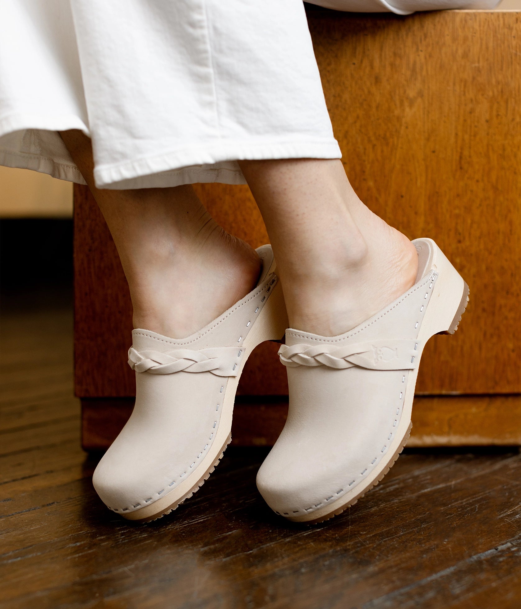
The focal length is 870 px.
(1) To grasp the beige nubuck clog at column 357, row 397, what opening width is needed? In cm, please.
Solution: 10.5 cm
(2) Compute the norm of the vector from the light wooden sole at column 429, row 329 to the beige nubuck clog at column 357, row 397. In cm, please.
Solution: ~8.4 cm
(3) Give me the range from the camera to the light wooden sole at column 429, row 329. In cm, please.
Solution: 64.0 cm from the camera.
